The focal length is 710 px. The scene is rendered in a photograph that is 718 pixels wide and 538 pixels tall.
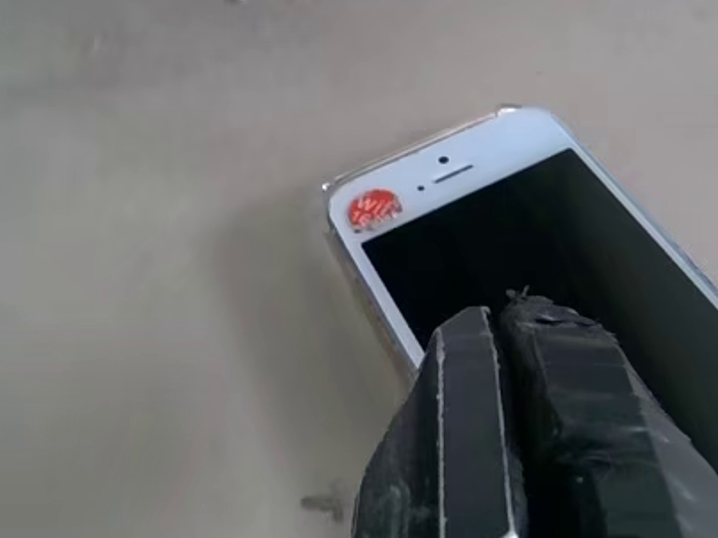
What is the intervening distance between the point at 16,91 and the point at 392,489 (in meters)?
0.18

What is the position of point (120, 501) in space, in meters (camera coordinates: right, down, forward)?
(-0.042, 0.041, 0.129)

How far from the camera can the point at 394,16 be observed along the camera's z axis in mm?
195

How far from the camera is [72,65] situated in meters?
0.20

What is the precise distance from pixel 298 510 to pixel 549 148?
9.0 centimetres

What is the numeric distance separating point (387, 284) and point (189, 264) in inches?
1.83

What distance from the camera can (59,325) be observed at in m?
0.15

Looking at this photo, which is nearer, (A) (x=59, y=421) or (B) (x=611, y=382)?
(B) (x=611, y=382)

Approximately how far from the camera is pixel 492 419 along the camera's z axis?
6.4 centimetres

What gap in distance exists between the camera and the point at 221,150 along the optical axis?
177 millimetres

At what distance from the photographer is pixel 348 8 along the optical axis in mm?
201

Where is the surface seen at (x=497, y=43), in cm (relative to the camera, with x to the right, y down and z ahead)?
(3.7, -5.9, 18.2)

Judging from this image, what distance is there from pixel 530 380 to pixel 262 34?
158mm

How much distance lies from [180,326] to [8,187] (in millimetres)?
66

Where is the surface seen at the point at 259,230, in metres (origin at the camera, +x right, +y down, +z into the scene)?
(-0.022, -0.009, 0.161)

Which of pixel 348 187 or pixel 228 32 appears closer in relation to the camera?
pixel 348 187

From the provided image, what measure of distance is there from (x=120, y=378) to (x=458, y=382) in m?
0.10

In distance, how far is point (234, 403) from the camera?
0.14 meters

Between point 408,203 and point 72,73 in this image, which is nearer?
point 408,203

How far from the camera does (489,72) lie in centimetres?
17.8

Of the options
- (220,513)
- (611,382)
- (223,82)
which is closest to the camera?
(611,382)

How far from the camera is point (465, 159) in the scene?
15.3 cm

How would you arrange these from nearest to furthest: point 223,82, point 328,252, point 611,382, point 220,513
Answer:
point 611,382
point 220,513
point 328,252
point 223,82
